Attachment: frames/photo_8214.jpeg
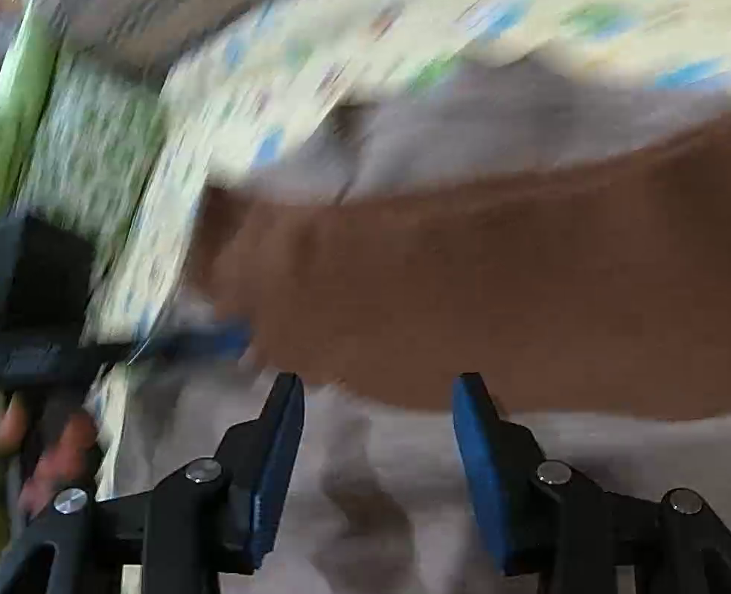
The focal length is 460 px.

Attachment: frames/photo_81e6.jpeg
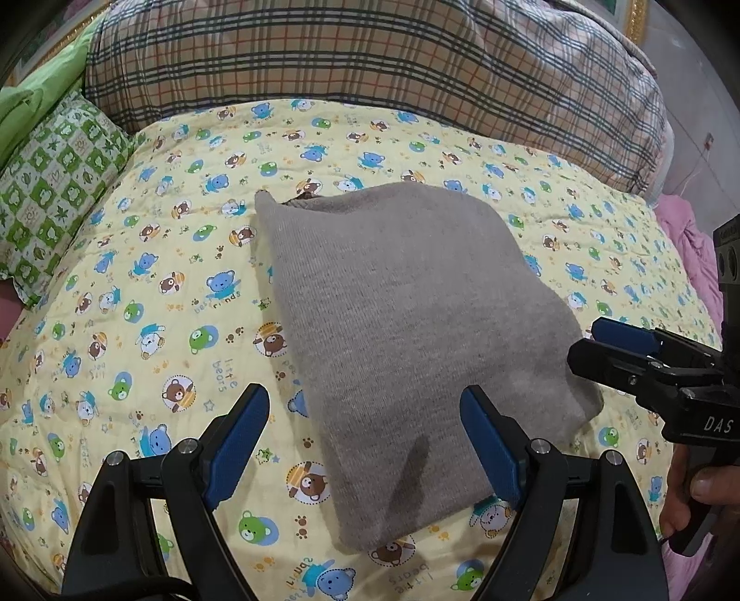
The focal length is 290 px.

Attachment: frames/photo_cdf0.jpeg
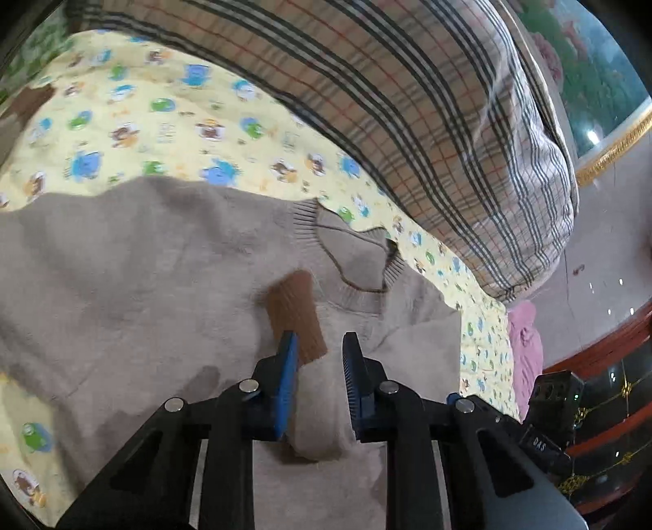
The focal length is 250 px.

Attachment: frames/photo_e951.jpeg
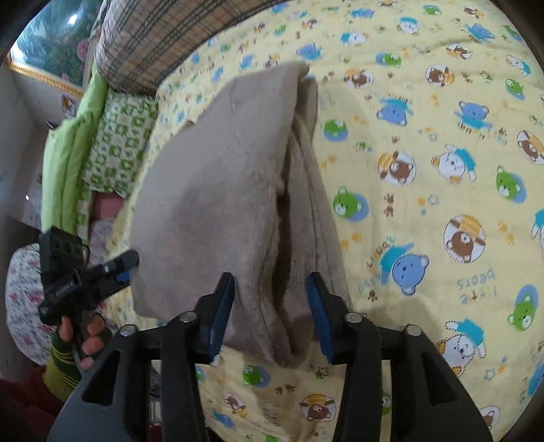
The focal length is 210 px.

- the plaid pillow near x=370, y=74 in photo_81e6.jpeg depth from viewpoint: 13.4 inches
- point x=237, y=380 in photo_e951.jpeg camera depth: 6.2 inches
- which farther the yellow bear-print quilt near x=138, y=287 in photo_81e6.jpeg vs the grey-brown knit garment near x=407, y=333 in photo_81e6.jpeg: the yellow bear-print quilt
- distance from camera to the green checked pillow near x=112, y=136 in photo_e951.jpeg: 18.9 inches
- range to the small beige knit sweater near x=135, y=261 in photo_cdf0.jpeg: 5.5 inches
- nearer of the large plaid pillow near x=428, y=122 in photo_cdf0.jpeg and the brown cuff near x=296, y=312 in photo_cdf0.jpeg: the brown cuff
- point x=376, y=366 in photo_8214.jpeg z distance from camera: 7.0 inches
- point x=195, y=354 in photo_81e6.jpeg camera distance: 8.1 inches
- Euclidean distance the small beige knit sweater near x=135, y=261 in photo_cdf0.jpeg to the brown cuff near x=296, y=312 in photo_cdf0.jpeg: 4.9 inches
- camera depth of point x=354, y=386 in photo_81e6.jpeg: 5.7 inches
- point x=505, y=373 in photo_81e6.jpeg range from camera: 6.5 inches
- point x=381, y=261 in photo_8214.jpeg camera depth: 7.3 inches
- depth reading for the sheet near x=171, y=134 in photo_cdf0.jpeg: 7.1 inches
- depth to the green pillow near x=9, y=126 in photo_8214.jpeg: 19.7 inches
